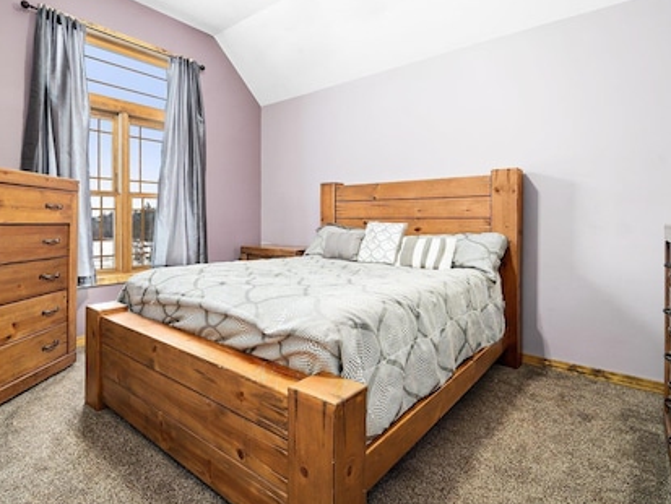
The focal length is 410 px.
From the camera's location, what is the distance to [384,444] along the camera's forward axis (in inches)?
51.3

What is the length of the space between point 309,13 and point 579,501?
3600 millimetres

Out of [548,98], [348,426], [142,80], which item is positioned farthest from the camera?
[142,80]

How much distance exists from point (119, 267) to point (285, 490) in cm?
289

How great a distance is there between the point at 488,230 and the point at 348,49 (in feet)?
6.42

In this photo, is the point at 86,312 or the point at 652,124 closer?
the point at 86,312

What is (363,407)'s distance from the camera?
1.13 m

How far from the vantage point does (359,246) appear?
3110mm

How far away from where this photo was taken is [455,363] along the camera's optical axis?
1.89 metres

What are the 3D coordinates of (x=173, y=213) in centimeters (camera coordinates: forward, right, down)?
(352, -148, -34)

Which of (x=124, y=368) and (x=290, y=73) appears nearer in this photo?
(x=124, y=368)

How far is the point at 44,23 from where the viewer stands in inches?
103

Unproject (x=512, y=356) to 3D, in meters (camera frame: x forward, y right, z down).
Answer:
(2.91, 1.14, 0.69)

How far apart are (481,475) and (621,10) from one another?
2740 millimetres

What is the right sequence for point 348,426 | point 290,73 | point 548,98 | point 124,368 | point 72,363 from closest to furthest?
point 348,426 → point 124,368 → point 72,363 → point 548,98 → point 290,73

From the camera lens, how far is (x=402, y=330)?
1.53 meters

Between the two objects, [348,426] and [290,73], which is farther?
[290,73]

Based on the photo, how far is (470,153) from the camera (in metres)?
3.21

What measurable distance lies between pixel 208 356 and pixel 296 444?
1.51 feet

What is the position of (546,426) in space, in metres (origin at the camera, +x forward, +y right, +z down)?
(2.10, 0.97, 0.82)

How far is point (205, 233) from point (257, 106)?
5.49 ft

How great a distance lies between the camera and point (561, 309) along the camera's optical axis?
2937mm

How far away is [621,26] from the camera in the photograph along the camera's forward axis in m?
2.66
